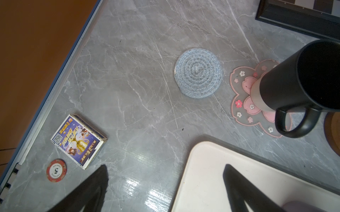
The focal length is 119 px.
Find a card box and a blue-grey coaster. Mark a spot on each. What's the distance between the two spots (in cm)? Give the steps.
Card box: pixel (79, 141), depth ≈ 23.0 cm
Blue-grey coaster: pixel (199, 72), depth ≈ 25.9 cm
Gap in the image plane ≈ 27.3 cm
Depth gap = 25.9 - 23.0 = 2.9 cm
Total distance = sqrt(gap in the image plane^2 + depth gap^2) = sqrt(27.3^2 + 2.9^2) = 27.5 cm
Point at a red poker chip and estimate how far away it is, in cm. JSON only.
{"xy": [56, 170], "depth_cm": 23.8}
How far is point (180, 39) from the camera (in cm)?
28.1
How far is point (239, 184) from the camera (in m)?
0.074
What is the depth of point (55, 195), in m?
0.233
